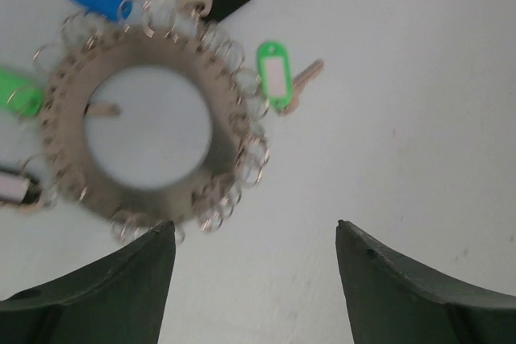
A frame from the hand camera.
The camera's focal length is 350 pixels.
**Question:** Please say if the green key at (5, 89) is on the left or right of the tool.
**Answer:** left

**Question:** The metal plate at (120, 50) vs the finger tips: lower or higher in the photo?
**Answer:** higher

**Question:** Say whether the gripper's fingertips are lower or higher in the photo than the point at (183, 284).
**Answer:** higher

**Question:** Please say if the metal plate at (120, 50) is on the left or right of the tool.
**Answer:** left

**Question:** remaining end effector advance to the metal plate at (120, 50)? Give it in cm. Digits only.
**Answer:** 14.2

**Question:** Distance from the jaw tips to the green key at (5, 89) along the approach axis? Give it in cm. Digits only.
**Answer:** 11.0

